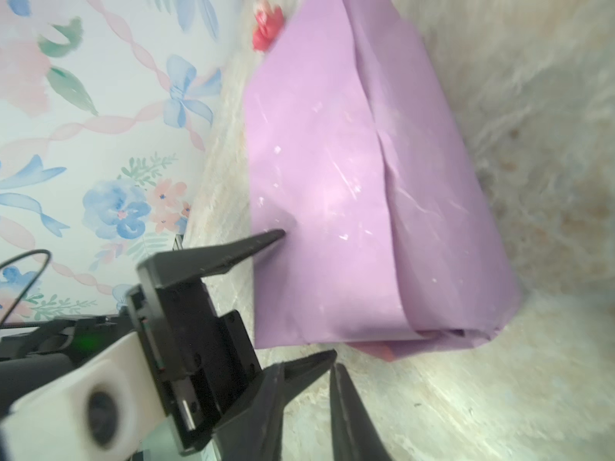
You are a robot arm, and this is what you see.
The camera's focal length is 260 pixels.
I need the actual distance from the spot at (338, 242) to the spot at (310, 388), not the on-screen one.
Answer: approx 17.8 cm
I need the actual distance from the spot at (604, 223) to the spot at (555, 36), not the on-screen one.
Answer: approx 9.3 cm
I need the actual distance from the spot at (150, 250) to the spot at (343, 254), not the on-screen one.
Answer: approx 74.0 cm
